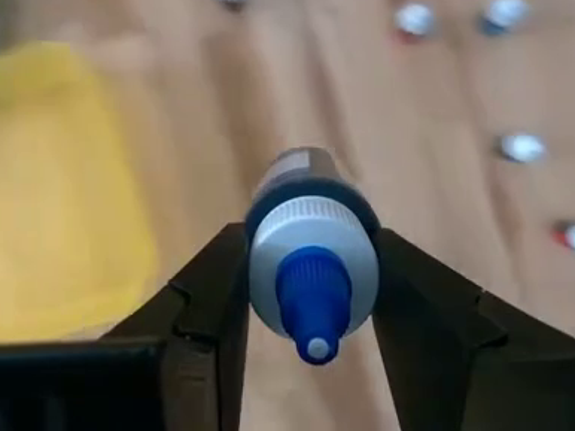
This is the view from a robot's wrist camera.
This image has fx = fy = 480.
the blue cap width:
0.01m
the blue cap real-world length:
0.02m
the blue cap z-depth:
0.08m
